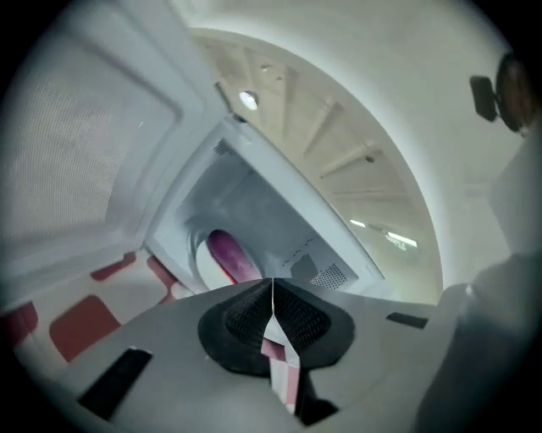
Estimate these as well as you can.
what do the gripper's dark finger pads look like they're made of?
black textured rubber
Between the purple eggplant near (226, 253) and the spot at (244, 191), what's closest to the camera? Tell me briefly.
The purple eggplant near (226, 253) is the nearer one.
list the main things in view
open microwave, purple item, white dish, gripper fingers, red and white checked surface, ceiling lights
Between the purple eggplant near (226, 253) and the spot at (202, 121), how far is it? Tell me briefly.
It's about 18.4 cm.
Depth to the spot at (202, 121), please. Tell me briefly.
Estimated at 9.6 cm.
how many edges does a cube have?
12
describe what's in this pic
A tilted fisheye wrist-camera view shows a gripper in front of an open white microwave with a purple object on a white dish inside, and a red and white checked surface to the left.
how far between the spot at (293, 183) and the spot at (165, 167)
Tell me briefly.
They're about 13.4 cm apart.
